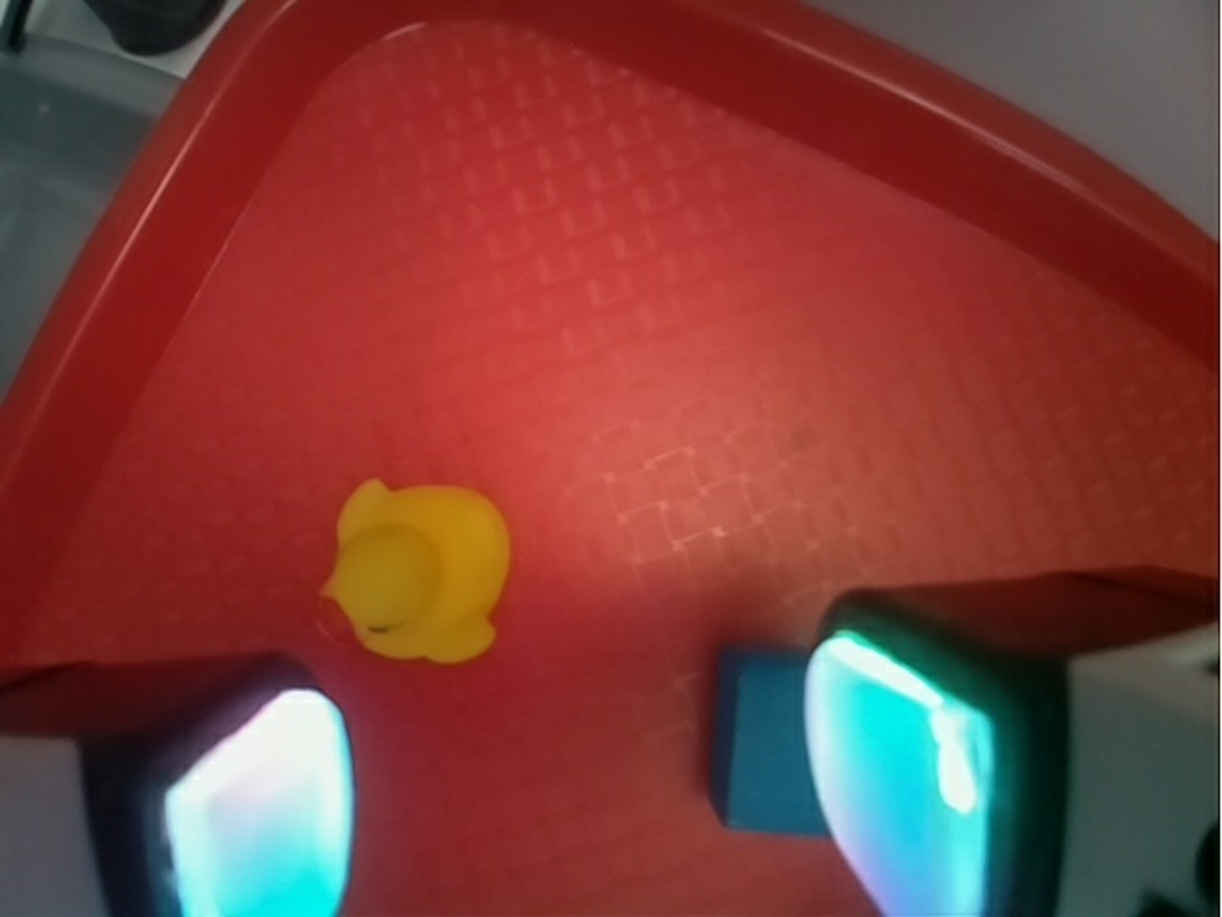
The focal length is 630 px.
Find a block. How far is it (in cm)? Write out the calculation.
Location: (762, 767)
Opposite edges: (769, 648), (769, 831)
Size in pixels = 831 - 648 = 183 px
Real size ≈ 3.1 cm
Distance = focal length · real size / size in pixels = 630 · 3.1 / 183 = 10.7 cm
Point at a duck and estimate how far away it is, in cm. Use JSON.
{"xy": [422, 570], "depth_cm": 10.6}
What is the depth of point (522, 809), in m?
0.12
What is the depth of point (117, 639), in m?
0.12
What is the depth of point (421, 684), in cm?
12.1
